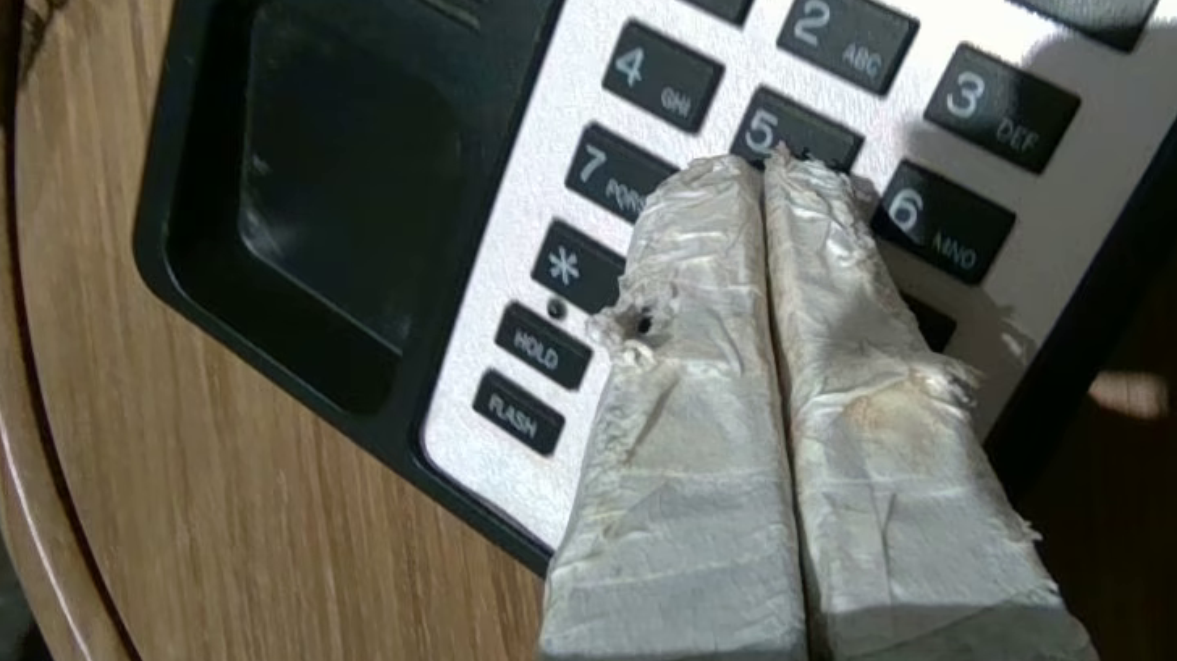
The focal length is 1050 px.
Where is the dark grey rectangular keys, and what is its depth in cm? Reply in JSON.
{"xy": [849, 29], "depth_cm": 11.9}
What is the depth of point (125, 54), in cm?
22.9
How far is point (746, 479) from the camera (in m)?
0.079
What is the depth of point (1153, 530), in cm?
15.6
